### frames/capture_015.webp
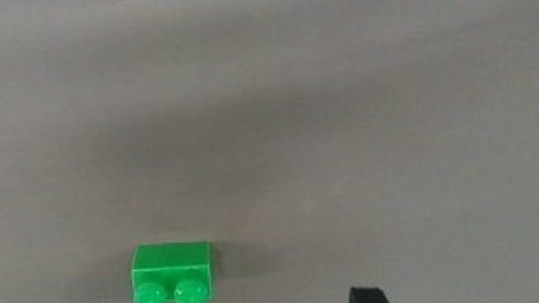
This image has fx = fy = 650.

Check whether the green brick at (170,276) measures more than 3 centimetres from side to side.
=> yes
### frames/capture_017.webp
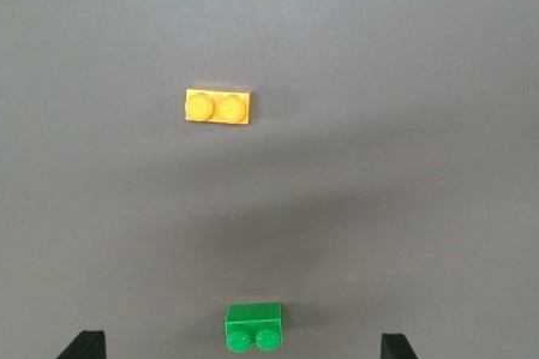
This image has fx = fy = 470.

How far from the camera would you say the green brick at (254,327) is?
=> 51.5 centimetres.
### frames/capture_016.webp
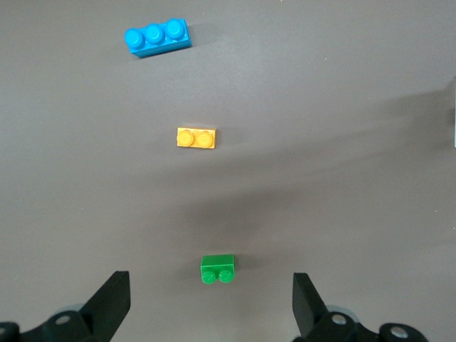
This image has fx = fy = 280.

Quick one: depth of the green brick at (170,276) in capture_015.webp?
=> That's 51.3 centimetres.
